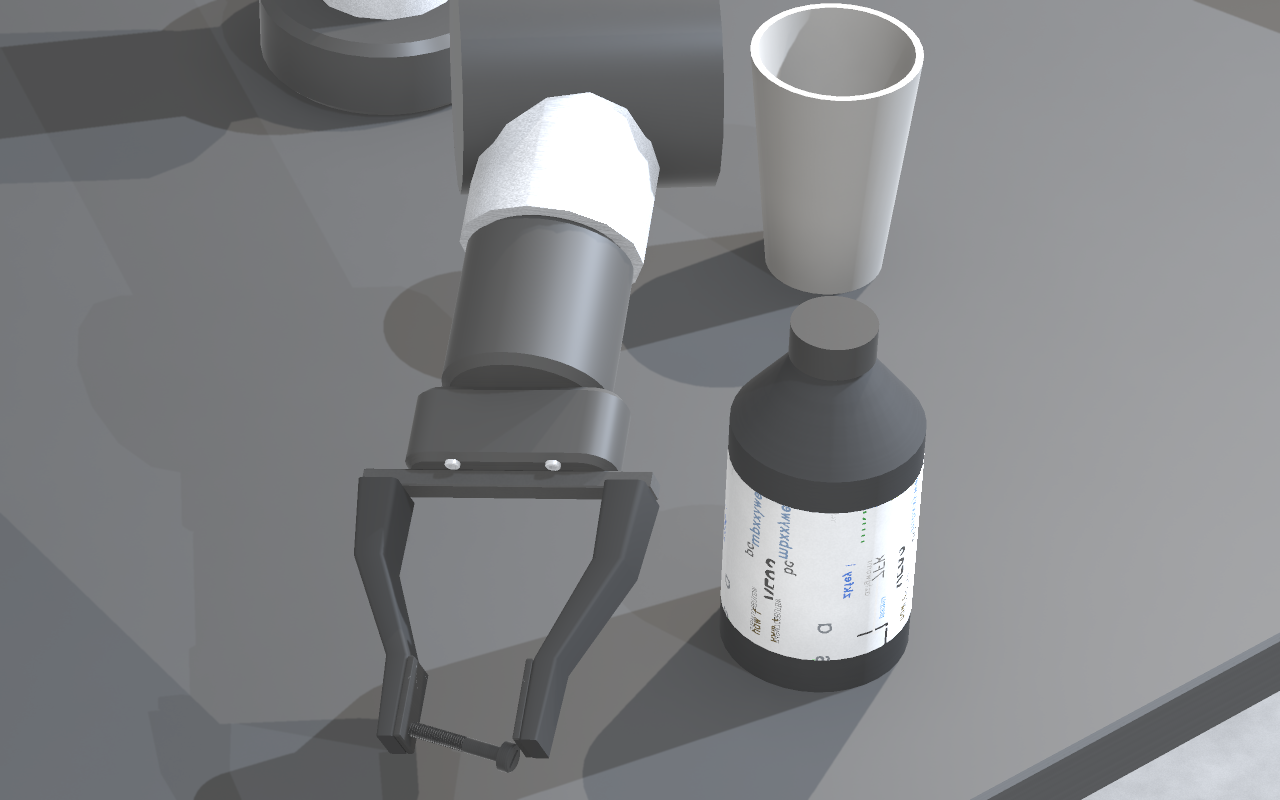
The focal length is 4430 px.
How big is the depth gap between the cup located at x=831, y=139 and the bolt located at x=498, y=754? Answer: About 0.31 meters.
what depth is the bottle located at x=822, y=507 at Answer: Roughly 1.50 meters from the viewpoint.
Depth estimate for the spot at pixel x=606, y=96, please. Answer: Somewhere near 1.45 meters.
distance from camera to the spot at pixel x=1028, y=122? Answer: I'd say 1.83 meters.
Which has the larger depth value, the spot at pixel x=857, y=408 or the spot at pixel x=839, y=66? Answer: Probably the spot at pixel x=839, y=66.
